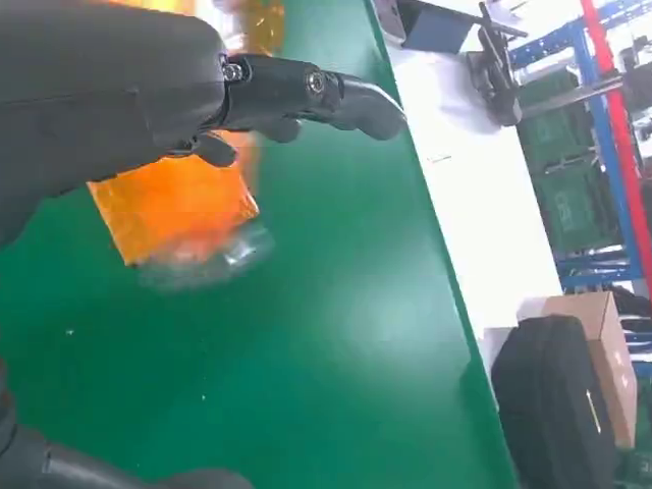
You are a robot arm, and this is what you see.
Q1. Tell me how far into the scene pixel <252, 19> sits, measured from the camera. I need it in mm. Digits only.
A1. 406

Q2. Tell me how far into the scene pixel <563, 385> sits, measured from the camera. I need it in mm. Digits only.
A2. 623

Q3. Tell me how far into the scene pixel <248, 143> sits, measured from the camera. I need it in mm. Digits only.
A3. 372

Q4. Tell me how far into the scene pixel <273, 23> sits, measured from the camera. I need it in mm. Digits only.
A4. 427

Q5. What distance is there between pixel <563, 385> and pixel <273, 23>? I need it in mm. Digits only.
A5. 599

